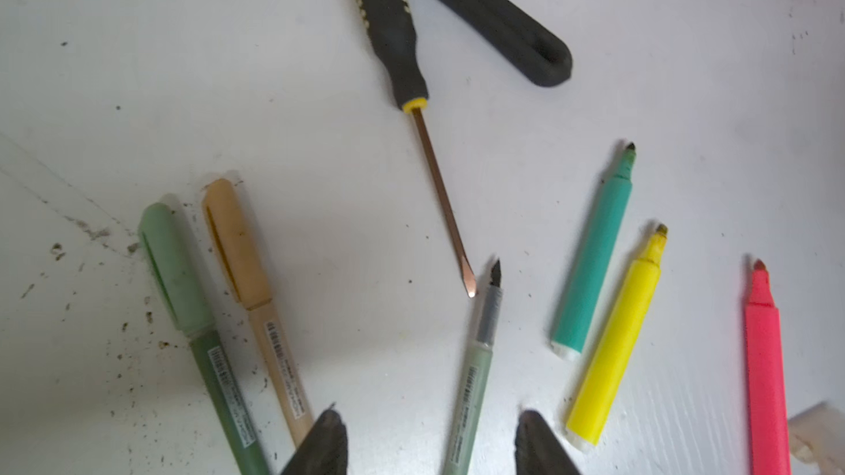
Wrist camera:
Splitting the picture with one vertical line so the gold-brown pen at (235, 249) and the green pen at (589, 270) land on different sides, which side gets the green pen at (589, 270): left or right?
Right.

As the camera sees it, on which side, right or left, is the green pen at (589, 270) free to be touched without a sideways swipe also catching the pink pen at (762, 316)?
Left.

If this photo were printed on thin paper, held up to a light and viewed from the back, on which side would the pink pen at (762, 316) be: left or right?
Left.

